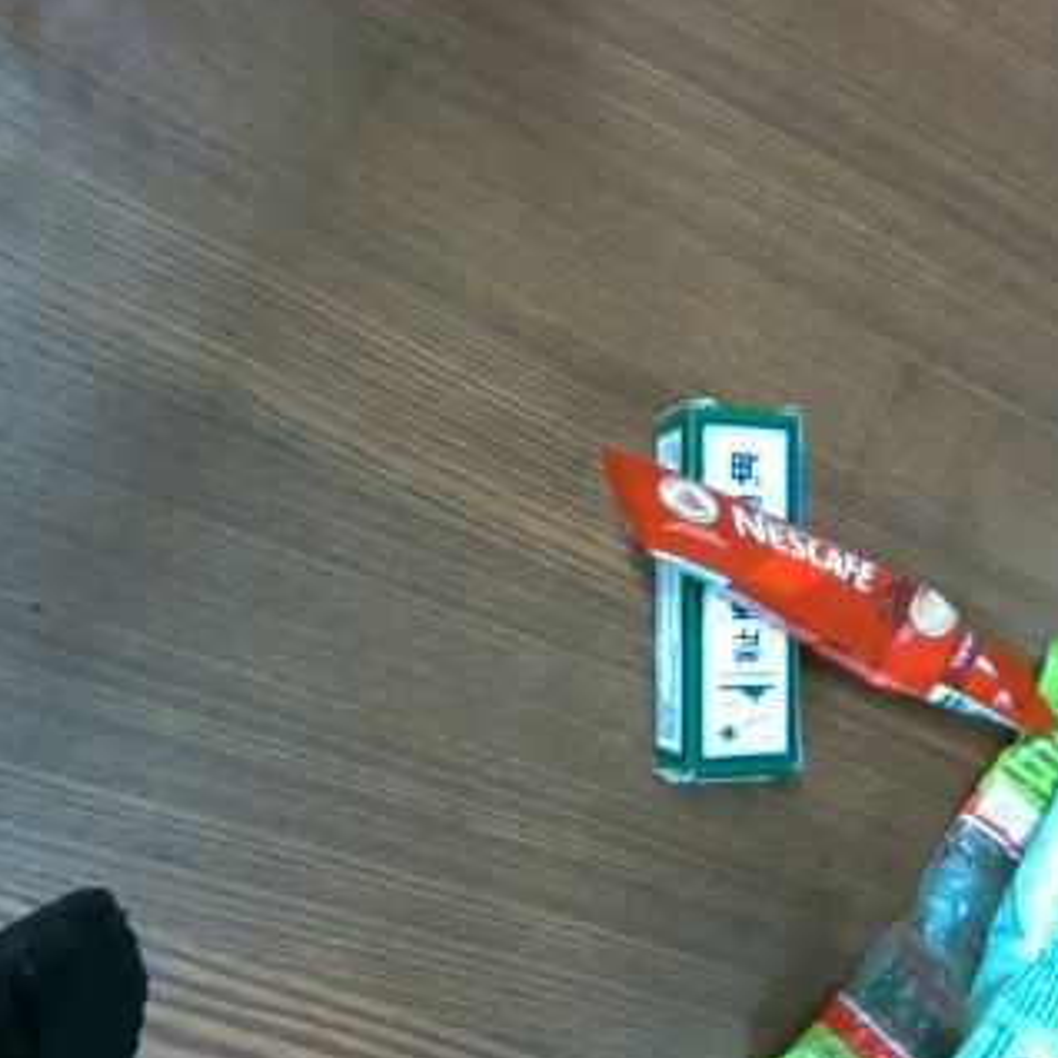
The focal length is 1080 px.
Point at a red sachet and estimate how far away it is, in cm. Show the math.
Position in the image: (866, 613)
Edges: (806, 643), (846, 551)
Size in pixels = √((846 - 806)² + (643 - 551)²) = 100 px
Real size ≈ 2.6 cm
Depth = focal length · real size / size in pixels = 1080 · 2.6 / 100 = 28.1 cm
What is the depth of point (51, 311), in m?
0.251
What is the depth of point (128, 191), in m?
0.257
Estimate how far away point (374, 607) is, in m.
0.272
